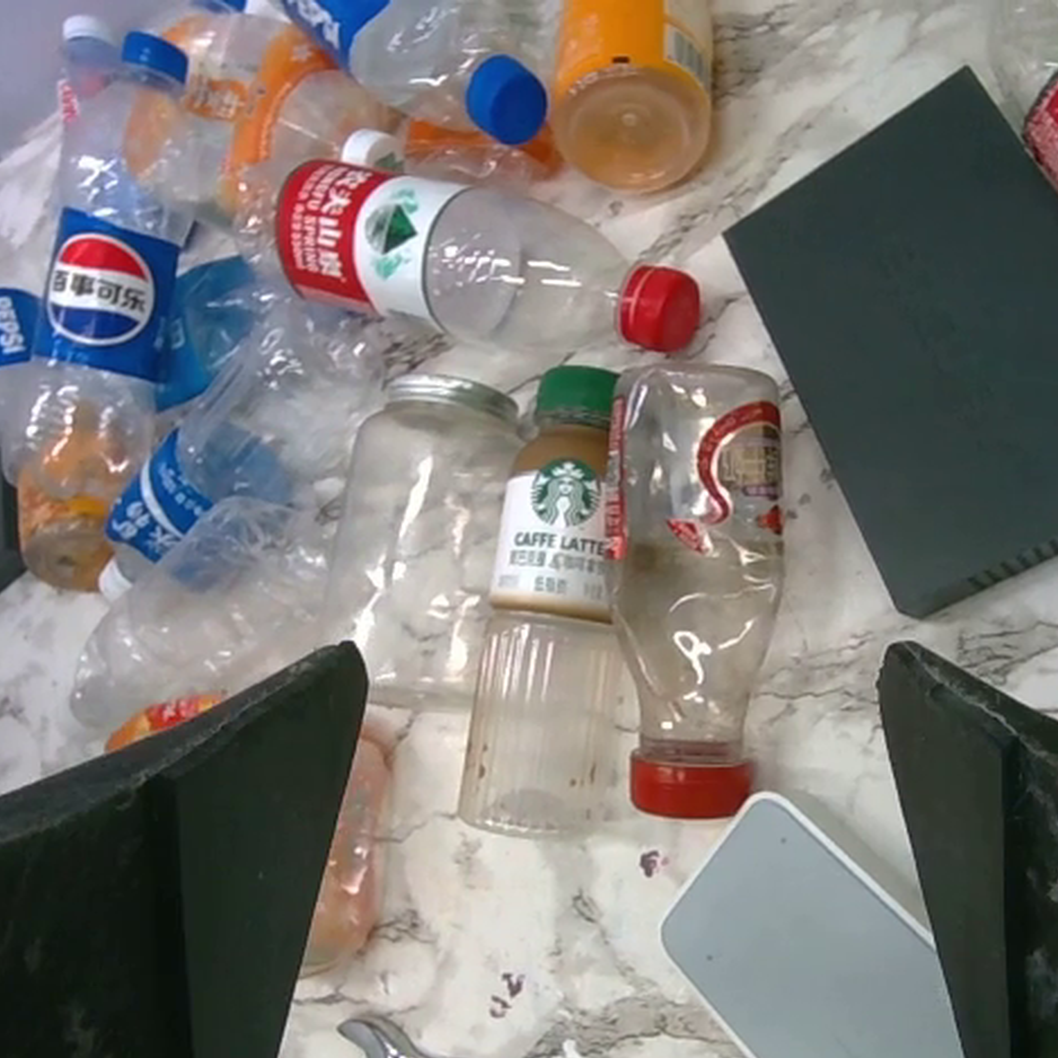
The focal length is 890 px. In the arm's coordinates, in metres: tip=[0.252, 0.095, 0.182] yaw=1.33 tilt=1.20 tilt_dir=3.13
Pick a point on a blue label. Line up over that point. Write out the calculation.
Blue label: pixel (111, 276)
Going straight down, the gripper lands at: (898, 724)
Offset right in the image ≈ -0.338 m
Offset up in the image ≈ 0.226 m
Image right, in the arm's axes = (cos(yaw), sin(yaw)) = (cos(1.33), sin(1.33)) = (0.238, 0.971)
Image up, in the arm's axes = (-sin(yaw), cos(yaw)) = (-0.971, 0.238)
Move = offset right × image right + offset up × image up = -0.338 × (0.238, 0.971) + 0.226 × (-0.971, 0.238) = (-0.300, -0.274) m
Goal = tip + move = (0.252, 0.095) + (-0.300, -0.274) = (-0.048, -0.179) m
Distance to move = √((-0.300)² + (-0.274)²) = 0.406 m
Lined up to begin with (within 0.02 m)? 0.406 ≥ 0.02, so no
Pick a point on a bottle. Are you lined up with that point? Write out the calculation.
Bottle: pixel (693, 490)
Going straight down, the gripper lands at: (898, 724)
Offset right in the image ≈ -0.045 m
Offset up in the image ≈ 0.073 m
Image right, in the arm's axes = (cos(yaw), sin(yaw)) = (cos(1.33), sin(1.33)) = (0.238, 0.971)
Image up, in the arm's axes = (-sin(yaw), cos(yaw)) = (-0.971, 0.238)
Move = offset right × image right + offset up × image up = -0.045 × (0.238, 0.971) + 0.073 × (-0.971, 0.238) = (-0.082, -0.026) m
Goal = tip + move = (0.252, 0.095) + (-0.082, -0.026) = (0.170, 0.069) m
Distance to move = √((-0.082)² + (-0.026)²) = 0.086 m
Lined up (within 0.02 m)? 0.086 ≥ 0.02, so no
